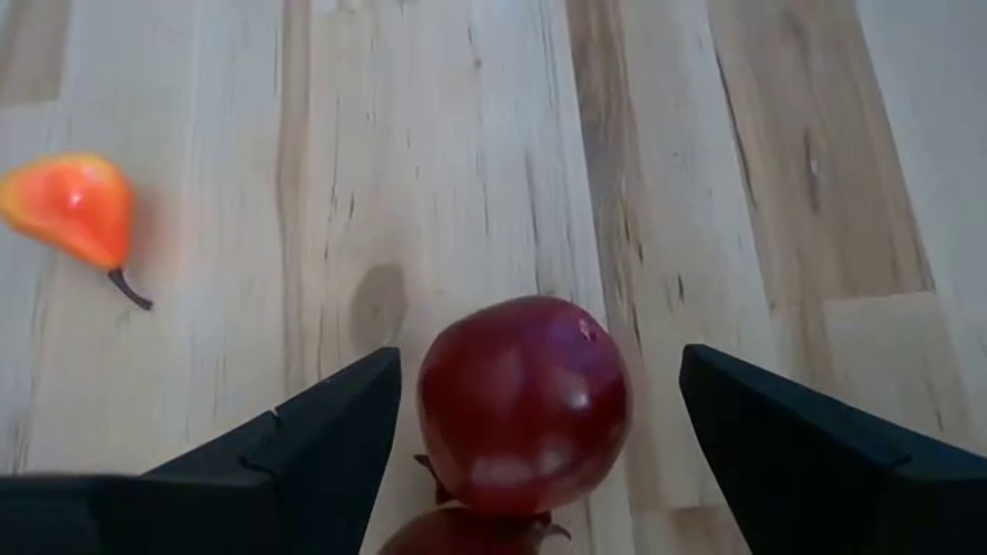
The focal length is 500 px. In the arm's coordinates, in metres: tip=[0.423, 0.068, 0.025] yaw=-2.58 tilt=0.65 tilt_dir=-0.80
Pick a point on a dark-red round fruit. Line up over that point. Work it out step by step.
Dark-red round fruit: pixel (522, 380)
Where the gripper would land: (551, 363)
Gap right in the image ~ -0.005 m
Gap up in the image ~ -0.004 m
Image right, in the arm's axes = (cos(yaw), sin(yaw)) = (cos(-2.58), sin(-2.58)) = (-0.846, -0.533)
Image up, in the arm's axes = (-sin(yaw), cos(yaw)) = (0.533, -0.846)
Move = gap right * image right + gap up * image up = -0.005 * (-0.846, -0.533) + (-0.004) * (0.533, -0.846) = (0.002, 0.006) m
New position = tip + move = (0.423, 0.068) + (0.002, 0.006) = (0.425, 0.074) m
Distance to move = sqrt(0.002**2 + 0.006**2) = 0.006 m
Lined up before moving (within 0.02 m)? 0.006 < 0.02, so yes
